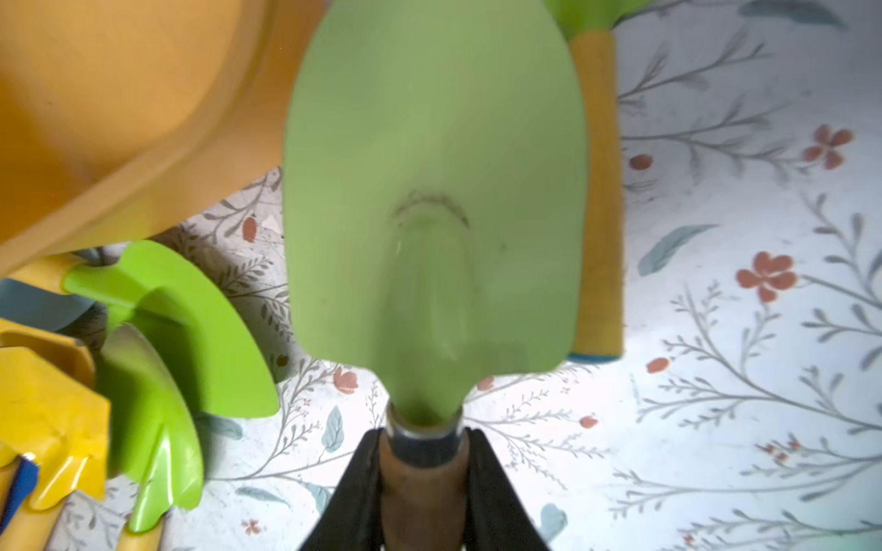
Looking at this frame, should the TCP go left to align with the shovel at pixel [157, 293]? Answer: yes
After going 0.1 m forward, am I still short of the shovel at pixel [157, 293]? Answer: no
